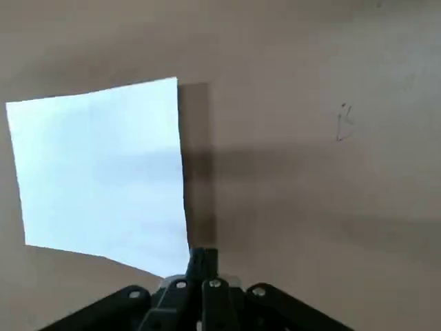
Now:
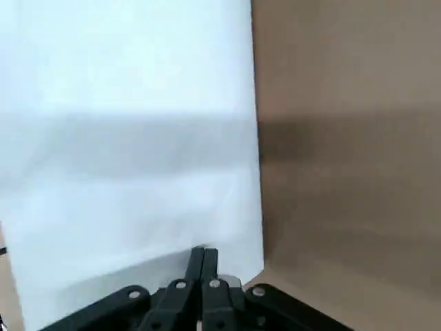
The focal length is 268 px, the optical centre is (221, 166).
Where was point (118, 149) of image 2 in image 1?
out of view
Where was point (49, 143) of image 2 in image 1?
out of view
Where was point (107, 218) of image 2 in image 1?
out of view
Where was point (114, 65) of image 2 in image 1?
out of view
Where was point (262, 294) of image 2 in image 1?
on the gripper
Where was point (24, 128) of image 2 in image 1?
out of view
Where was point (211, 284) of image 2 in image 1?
on the gripper
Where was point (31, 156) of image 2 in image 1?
out of view
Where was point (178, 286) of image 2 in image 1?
on the gripper
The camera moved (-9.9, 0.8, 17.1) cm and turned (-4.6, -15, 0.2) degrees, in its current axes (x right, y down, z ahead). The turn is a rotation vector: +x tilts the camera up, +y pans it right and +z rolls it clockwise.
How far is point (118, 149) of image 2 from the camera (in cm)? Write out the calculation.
Match in image 1: out of view, so can't triangulate
Depth by eye ≈ 13.2 cm
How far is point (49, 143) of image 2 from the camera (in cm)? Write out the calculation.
Match in image 1: out of view, so can't triangulate
Depth by eye ≈ 11.4 cm
